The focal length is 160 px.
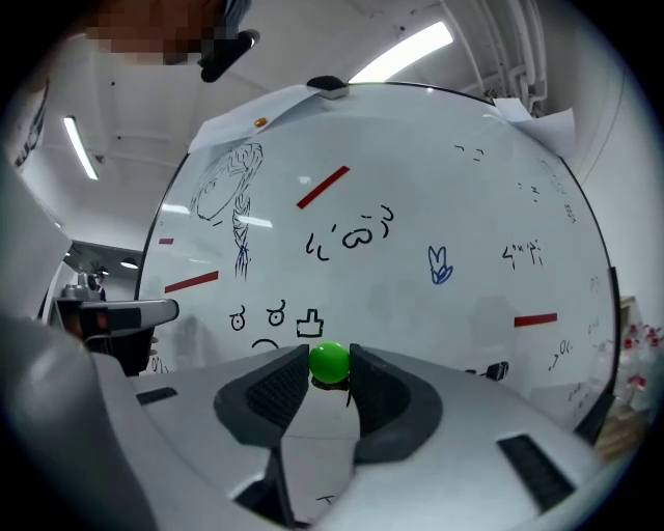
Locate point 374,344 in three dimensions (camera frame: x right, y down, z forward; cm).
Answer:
(3.5, 6.5, 12.1)

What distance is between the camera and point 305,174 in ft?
0.599

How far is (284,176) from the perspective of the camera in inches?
7.37

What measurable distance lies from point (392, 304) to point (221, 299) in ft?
0.584

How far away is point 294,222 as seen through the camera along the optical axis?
0.539ft

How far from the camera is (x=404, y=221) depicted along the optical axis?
14.6cm

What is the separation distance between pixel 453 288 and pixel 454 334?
0.041 meters

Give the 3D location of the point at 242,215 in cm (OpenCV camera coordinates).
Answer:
(-11.5, -6.7, 18.0)

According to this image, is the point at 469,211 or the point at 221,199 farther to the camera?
the point at 221,199

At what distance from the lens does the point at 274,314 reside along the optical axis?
0.140 metres

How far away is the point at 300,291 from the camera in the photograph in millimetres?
142

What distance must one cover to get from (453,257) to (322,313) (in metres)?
0.136

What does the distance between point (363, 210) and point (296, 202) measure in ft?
0.254

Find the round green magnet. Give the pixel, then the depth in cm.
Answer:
(329, 362), 9.9 cm

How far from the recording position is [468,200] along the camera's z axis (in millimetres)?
142

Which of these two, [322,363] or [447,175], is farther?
[447,175]

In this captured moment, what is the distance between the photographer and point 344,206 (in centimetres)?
16.0

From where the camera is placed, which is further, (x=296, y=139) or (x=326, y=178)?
(x=296, y=139)
